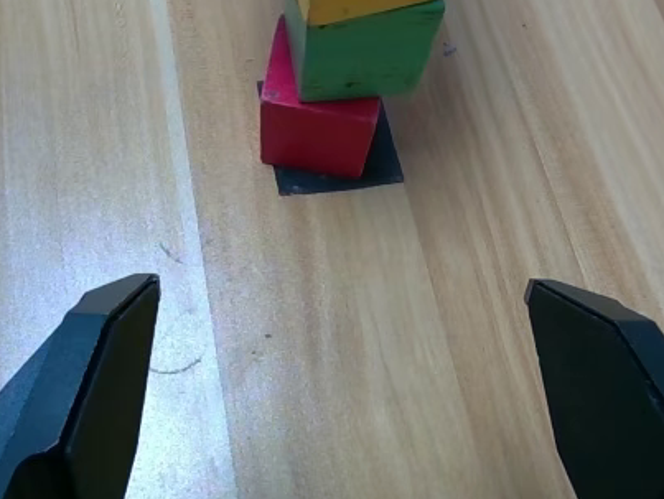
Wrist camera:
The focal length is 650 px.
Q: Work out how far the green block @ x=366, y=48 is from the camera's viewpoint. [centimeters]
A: Depth: 20.5 cm.
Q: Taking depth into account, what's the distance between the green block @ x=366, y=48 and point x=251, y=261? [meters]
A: My estimate is 0.085 m.
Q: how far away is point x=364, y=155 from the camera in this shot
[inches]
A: 9.6 in from the camera.
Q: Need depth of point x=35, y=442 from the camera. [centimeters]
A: About 7.6 cm.
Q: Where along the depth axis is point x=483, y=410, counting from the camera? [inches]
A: That's 8.8 in.
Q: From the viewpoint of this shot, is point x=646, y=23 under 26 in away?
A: Yes
